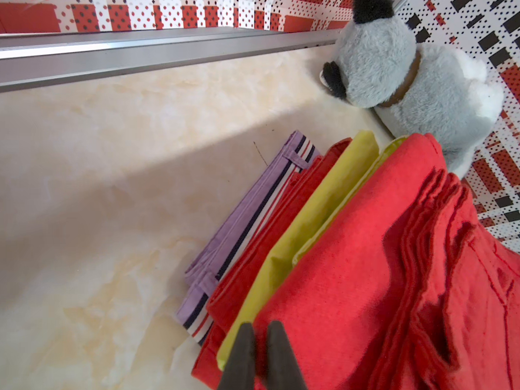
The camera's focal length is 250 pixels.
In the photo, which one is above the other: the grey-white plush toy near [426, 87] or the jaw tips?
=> The grey-white plush toy near [426, 87]
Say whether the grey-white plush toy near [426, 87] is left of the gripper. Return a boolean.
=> False
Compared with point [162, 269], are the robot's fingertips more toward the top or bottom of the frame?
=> Bottom
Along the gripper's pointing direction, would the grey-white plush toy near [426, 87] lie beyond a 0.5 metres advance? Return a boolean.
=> False
